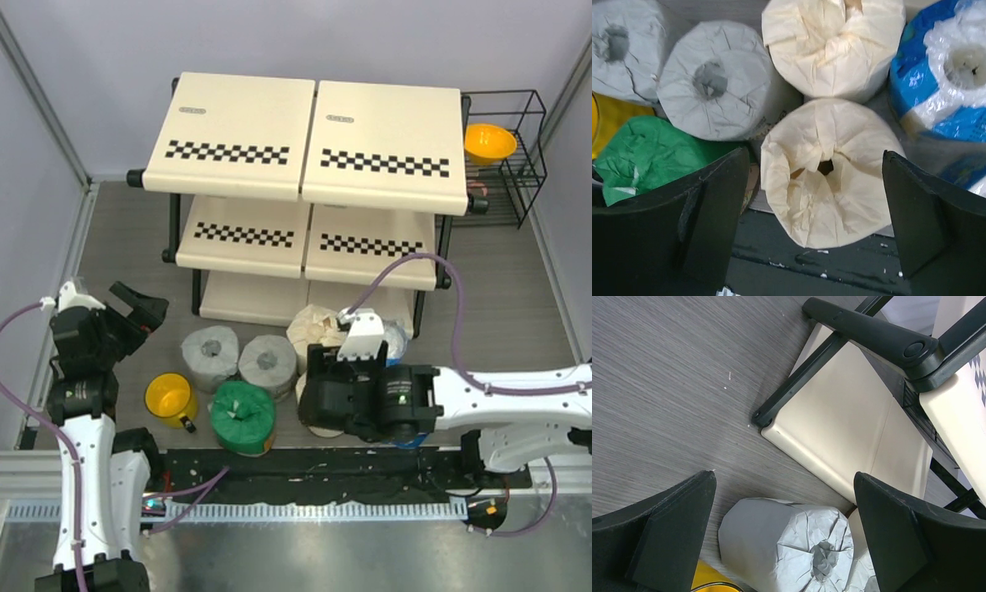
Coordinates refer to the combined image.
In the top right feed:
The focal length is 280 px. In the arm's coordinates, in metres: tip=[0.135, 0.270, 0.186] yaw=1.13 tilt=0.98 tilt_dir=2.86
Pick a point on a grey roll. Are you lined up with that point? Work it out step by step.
Grey roll: at (620, 44)
Going straight down, the gripper lands at: (834, 156)
Offset right in the image ≈ -0.201 m
Offset up in the image ≈ 0.102 m
Image right, in the arm's axes = (cos(yaw), sin(yaw)) = (cos(1.13), sin(1.13)) = (0.427, 0.904)
Image up, in the arm's axes = (-sin(yaw), cos(yaw)) = (-0.904, 0.427)
Move = offset right × image right + offset up × image up = -0.201 × (0.427, 0.904) + 0.102 × (-0.904, 0.427) = (-0.178, -0.138) m
Goal = tip + move = (0.135, 0.270) + (-0.178, -0.138) = (-0.043, 0.132) m
Distance to move = √((-0.178)² + (-0.138)²) = 0.225 m
Lined up (within 0.02 m)? 0.225 ≥ 0.02, so no
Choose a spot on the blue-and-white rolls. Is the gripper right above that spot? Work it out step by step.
Blue-and-white rolls: at (967, 69)
Going straight down, the gripper lands at: (834, 156)
Offset right in the image ≈ 0.099 m
Offset up in the image ≈ 0.065 m
Image right, in the arm's axes = (cos(yaw), sin(yaw)) = (cos(1.13), sin(1.13)) = (0.427, 0.904)
Image up, in the arm's axes = (-sin(yaw), cos(yaw)) = (-0.904, 0.427)
Move = offset right × image right + offset up × image up = 0.099 × (0.427, 0.904) + 0.065 × (-0.904, 0.427) = (-0.016, 0.117) m
Goal = tip + move = (0.135, 0.270) + (-0.016, 0.117) = (0.119, 0.387) m
Distance to move = √((-0.016)² + 0.117²) = 0.118 m
Lined up (within 0.02 m)? 0.118 ≥ 0.02, so no
